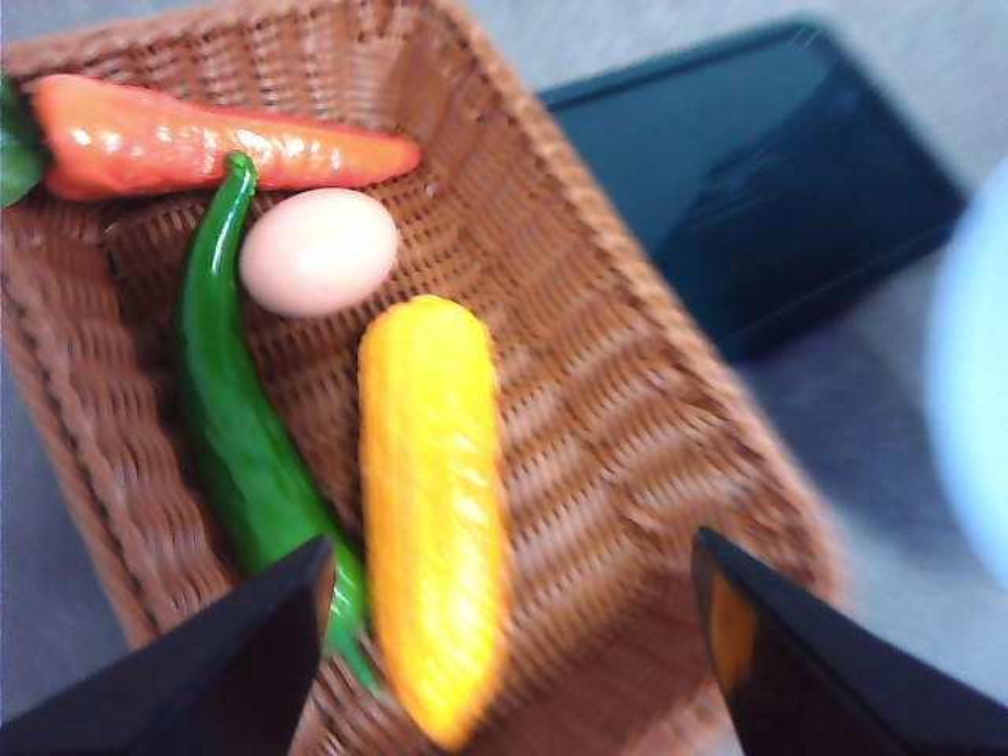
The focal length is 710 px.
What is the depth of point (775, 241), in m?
0.368
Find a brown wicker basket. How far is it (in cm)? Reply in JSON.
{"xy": [629, 411], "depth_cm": 27.4}
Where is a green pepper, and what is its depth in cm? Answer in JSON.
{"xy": [229, 411], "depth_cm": 23.1}
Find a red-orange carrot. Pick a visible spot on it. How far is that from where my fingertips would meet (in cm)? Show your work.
Where the fingertips would meet: at (521, 550), depth ≈ 12.3 cm
Red-orange carrot: at (203, 140), depth ≈ 24.9 cm
Forward = object depth - fingertip depth = 24.9 - 12.3 = 12.6 cm
Right of the fingertips ≈ -10.9 cm
Down from the fingertips ≈ -11.2 cm
Total distance = √(forward² + right² + down²) = √(12.6² + (-10.9)² + (-11.2)²) = 20.1 cm
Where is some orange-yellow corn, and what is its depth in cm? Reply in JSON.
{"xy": [432, 503], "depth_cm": 22.4}
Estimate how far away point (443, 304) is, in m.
0.250
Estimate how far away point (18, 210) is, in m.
0.228
